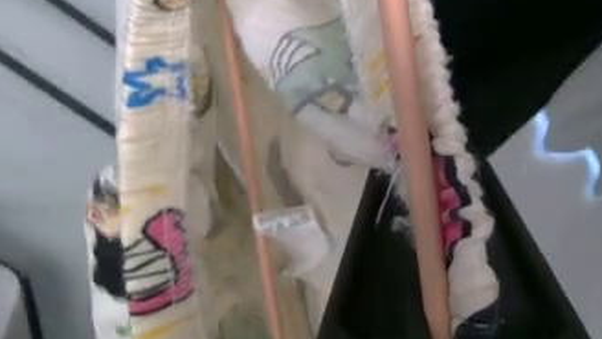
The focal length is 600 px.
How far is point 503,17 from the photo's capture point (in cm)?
35.4

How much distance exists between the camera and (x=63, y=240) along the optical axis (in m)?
1.030

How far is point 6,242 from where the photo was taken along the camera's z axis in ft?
3.276

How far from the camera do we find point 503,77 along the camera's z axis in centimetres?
36.5

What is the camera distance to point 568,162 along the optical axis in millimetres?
1425

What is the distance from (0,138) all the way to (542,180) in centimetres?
113.1

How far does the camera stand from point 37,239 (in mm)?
1017

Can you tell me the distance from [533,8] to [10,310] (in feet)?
2.230

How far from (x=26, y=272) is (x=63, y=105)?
0.288m

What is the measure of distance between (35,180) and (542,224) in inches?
42.15

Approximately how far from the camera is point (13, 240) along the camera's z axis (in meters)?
1.005

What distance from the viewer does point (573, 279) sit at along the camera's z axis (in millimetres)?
1369

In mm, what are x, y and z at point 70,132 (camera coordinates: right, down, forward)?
(-390, -63, 1077)

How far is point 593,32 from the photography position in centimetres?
32.7

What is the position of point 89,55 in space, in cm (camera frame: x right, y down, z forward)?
(-37.7, -20.5, 112.9)

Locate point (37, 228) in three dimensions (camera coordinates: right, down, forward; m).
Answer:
(-0.422, 0.095, 1.021)
